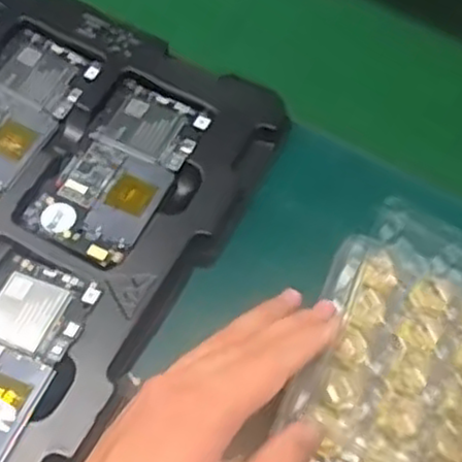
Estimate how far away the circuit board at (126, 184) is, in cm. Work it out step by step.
Opposite edges: (189, 104), (67, 249)
Actual size ~ 11.6 cm
Size in pixels = sqrt((189 - 67)**2 + (249 - 104)**2) = 189 px
Focal length ~ 750 px
Distance = focal length * actual size / size in pixels = 750 * 11.6 / 189 = 46.0 cm
